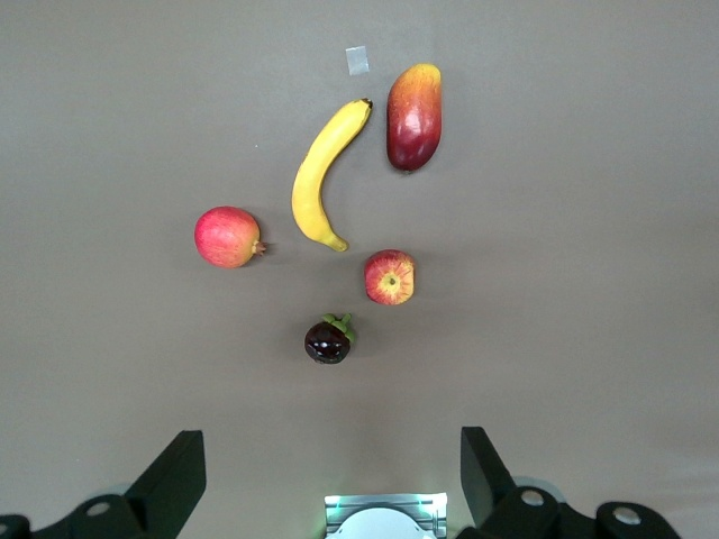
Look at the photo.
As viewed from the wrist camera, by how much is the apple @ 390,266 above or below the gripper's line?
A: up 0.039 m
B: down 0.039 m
A: up 0.039 m
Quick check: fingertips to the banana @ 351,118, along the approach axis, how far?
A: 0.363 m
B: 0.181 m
A: 0.363 m
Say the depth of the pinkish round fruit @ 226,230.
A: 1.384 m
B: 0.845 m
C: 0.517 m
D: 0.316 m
C: 0.517 m
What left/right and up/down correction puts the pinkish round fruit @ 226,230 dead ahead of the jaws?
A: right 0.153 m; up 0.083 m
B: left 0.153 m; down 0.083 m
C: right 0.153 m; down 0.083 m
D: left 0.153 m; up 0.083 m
D: left 0.153 m; up 0.083 m
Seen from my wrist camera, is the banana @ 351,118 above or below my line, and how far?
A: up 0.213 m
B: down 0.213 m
A: up 0.213 m
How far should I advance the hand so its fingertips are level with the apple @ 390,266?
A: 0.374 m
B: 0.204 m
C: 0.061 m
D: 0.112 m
A: 0.374 m
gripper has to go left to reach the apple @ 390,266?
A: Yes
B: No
B: No
